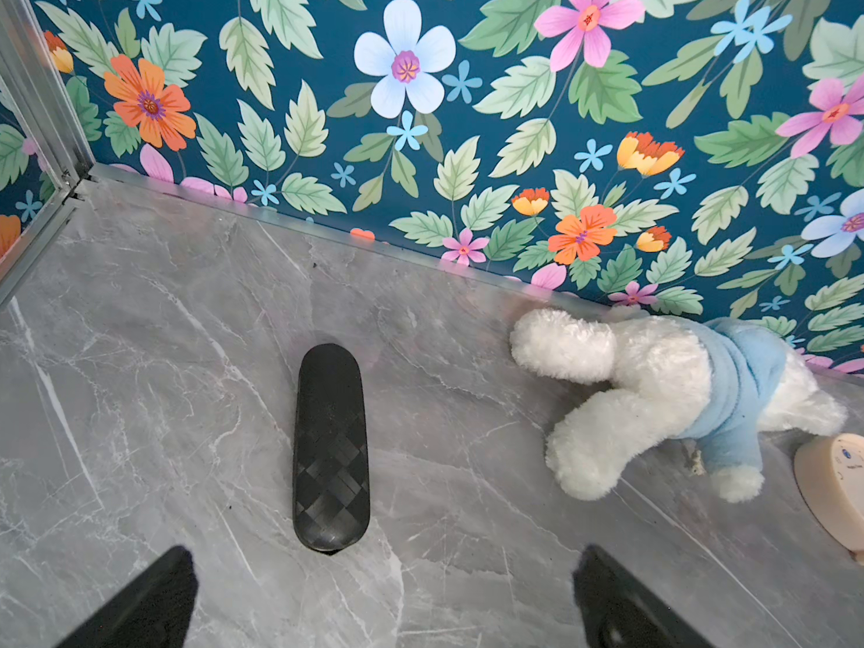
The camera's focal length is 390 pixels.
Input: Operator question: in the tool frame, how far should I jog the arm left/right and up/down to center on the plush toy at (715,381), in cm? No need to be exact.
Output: It's 30 centimetres right and 10 centimetres down in the gripper's frame.
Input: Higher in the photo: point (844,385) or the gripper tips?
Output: Point (844,385) is higher in the photo.
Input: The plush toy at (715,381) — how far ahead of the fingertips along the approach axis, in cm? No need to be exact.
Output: 24 centimetres or so.
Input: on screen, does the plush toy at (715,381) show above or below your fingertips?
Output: In the image, the plush toy at (715,381) is above the fingertips.
